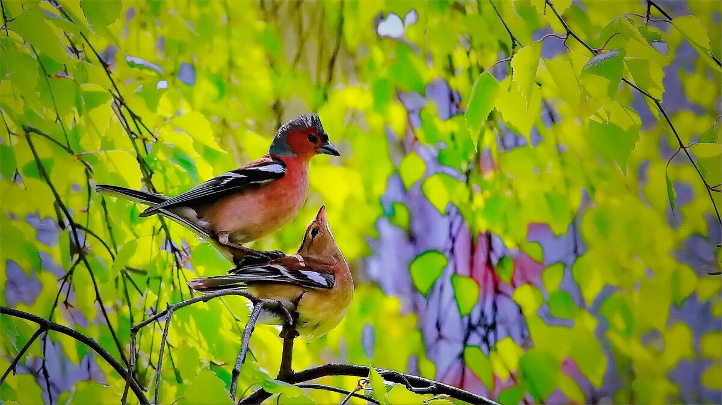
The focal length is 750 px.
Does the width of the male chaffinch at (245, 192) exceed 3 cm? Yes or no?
Yes.

